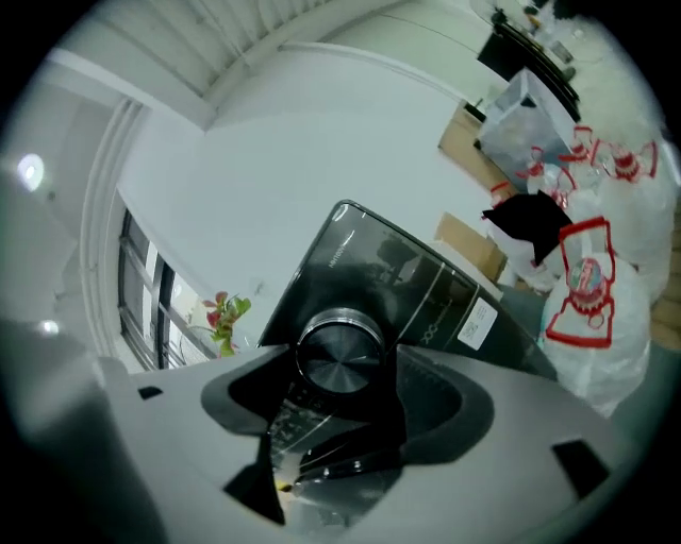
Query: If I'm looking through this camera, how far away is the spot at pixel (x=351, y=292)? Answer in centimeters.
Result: approximately 11.9 centimeters
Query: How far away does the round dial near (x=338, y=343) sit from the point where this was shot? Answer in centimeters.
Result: approximately 10.1 centimeters
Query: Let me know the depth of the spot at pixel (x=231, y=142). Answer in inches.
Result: approximately 34.1 inches
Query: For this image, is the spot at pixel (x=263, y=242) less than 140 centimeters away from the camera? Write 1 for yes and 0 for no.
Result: 1
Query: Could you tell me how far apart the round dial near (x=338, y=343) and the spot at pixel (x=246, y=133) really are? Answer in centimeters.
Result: approximately 143.4 centimeters
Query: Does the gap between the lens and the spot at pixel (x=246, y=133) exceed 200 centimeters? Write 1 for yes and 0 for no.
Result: 0
